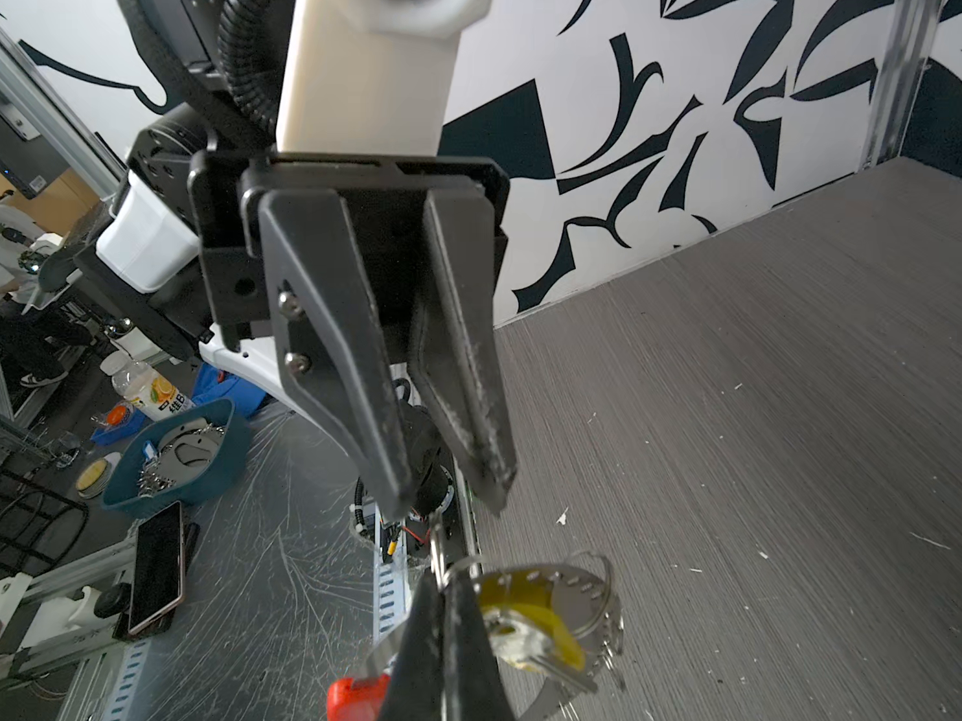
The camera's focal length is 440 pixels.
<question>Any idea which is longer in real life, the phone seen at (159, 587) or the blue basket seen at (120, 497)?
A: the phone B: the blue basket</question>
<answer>B: the blue basket</answer>
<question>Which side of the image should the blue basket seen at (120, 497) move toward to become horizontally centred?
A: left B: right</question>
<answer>B: right</answer>
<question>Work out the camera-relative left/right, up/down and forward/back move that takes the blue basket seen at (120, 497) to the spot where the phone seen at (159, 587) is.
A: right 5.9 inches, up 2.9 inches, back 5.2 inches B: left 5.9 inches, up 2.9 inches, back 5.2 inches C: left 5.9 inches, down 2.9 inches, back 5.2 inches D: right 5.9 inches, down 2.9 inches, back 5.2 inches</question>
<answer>D: right 5.9 inches, down 2.9 inches, back 5.2 inches</answer>
